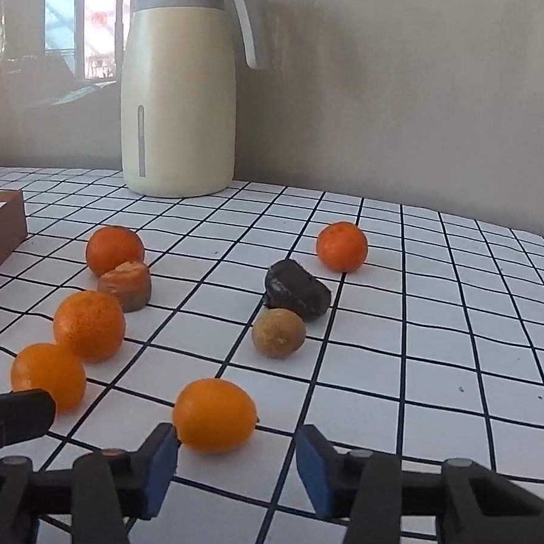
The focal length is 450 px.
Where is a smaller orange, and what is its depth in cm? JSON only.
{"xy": [339, 245], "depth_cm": 32.0}
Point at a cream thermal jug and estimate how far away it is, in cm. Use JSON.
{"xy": [179, 55], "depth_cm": 40.0}
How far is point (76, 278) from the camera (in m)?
0.32
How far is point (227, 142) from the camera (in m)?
0.47
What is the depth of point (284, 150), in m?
0.55
